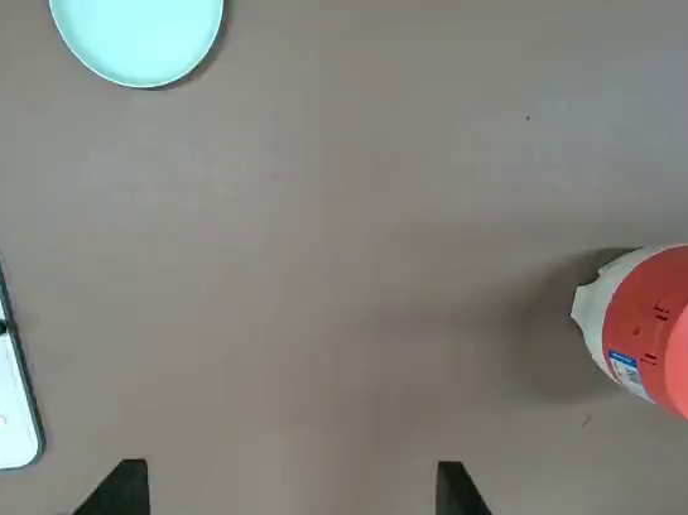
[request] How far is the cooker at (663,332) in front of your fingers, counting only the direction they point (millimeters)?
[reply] About 301 mm.
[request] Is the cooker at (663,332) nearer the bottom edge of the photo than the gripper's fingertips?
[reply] No.
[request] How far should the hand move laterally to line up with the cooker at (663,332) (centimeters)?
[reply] Something like 32.0 cm right.
